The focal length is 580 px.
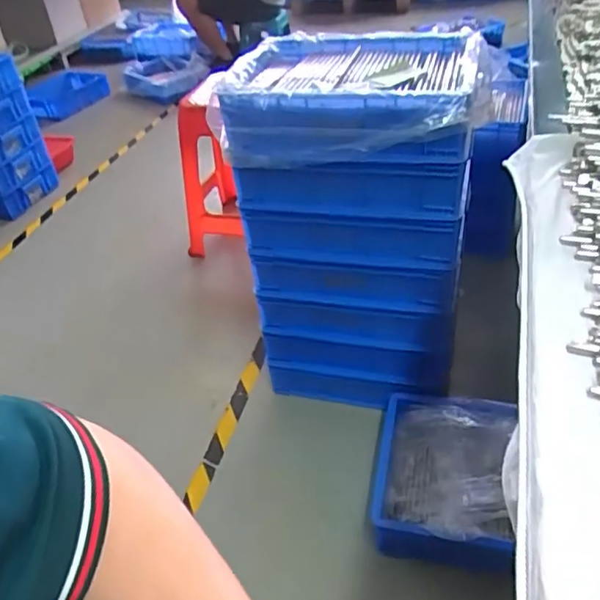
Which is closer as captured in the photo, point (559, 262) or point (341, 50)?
point (559, 262)

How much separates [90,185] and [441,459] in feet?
6.654

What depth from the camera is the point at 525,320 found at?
44.0cm

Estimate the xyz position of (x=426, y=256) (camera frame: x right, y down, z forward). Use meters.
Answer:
(0.217, -0.075, 0.992)

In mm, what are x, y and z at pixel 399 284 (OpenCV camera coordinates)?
(178, -28, 1036)

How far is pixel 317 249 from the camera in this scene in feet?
3.481

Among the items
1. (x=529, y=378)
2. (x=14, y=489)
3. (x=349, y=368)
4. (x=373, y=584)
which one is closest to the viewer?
(x=14, y=489)

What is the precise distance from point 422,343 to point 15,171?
1.782 m

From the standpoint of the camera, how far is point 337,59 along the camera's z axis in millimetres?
1010

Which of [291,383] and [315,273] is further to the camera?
[291,383]

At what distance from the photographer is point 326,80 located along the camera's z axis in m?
0.975

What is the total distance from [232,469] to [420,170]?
2.371 ft

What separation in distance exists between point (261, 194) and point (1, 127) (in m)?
1.552

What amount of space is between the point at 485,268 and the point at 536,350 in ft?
2.611

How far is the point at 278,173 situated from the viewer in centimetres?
99.9

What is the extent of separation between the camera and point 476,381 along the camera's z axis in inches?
51.74

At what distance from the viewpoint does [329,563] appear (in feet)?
3.409

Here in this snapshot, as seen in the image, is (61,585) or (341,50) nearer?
(61,585)

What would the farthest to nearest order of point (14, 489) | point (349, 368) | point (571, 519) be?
point (349, 368), point (571, 519), point (14, 489)

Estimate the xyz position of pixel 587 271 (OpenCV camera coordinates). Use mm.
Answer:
(227, -22, 456)

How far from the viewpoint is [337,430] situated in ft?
4.025

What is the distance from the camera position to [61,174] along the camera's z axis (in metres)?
2.442

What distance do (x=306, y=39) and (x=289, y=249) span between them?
0.390 meters
